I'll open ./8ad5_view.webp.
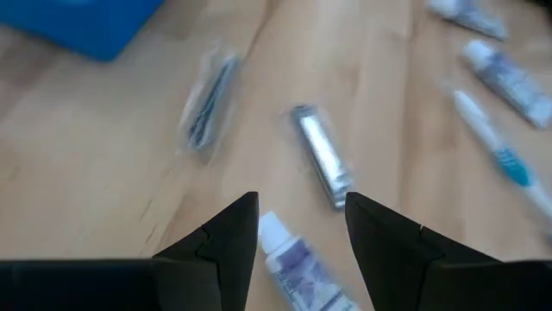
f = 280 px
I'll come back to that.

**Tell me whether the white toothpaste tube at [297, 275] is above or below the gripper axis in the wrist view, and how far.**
down: 0.049 m

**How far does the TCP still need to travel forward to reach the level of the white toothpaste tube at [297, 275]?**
roughly 0.015 m

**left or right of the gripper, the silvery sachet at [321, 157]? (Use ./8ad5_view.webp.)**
right

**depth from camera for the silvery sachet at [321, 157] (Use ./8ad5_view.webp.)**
roughly 0.184 m

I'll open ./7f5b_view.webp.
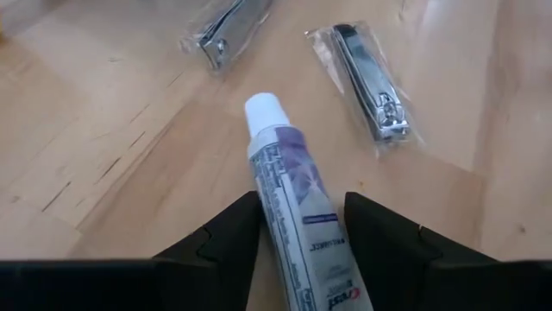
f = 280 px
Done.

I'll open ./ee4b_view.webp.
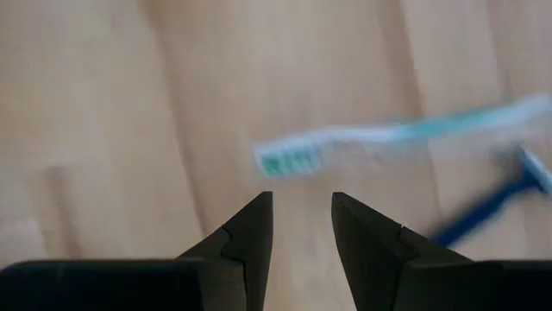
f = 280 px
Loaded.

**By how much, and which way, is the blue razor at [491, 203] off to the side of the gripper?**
right: 0.115 m

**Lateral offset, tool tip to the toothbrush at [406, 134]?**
right: 0.062 m

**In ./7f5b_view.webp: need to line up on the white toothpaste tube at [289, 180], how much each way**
left: 0.006 m, up: 0.015 m

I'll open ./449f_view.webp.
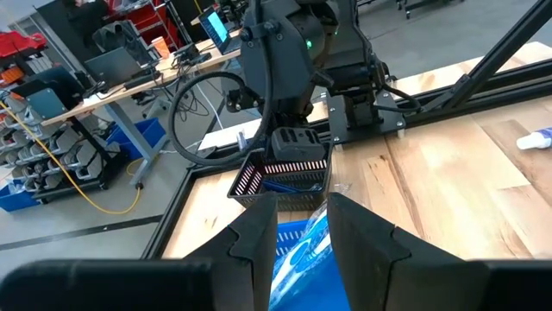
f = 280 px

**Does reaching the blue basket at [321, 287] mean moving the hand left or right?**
right

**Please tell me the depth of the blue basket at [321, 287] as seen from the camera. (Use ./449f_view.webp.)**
roughly 0.321 m

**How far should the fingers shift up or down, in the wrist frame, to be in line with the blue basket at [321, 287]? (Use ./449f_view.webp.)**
down: 0.195 m

